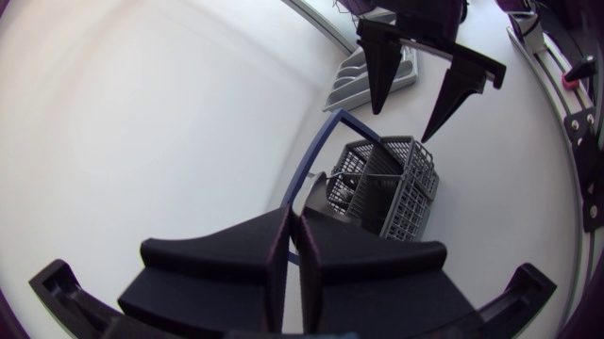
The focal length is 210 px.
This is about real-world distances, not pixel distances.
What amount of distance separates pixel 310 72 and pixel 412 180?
0.989 metres

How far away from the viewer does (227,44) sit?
872 mm

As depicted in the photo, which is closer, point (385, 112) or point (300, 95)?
point (385, 112)

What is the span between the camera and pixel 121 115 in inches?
22.66

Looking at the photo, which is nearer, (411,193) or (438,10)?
(438,10)

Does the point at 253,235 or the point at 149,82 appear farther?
the point at 149,82

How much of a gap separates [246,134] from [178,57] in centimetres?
44.5

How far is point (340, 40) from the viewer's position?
94.7cm

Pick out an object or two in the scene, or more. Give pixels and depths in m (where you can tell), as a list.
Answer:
- organizer (347,83)
- basket (387,184): 0.297 m

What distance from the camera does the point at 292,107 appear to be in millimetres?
993

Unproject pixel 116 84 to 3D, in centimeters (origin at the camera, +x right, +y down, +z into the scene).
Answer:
(-67.1, -26.4, 57.5)

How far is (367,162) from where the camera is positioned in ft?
1.035

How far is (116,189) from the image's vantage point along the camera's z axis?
52.7 cm

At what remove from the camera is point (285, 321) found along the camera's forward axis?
385mm

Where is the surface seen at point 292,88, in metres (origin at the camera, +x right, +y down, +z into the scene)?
(-0.005, -0.324, 1.020)

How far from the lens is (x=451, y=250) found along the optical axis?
223 mm

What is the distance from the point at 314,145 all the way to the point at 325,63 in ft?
3.580

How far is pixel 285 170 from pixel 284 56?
611 millimetres
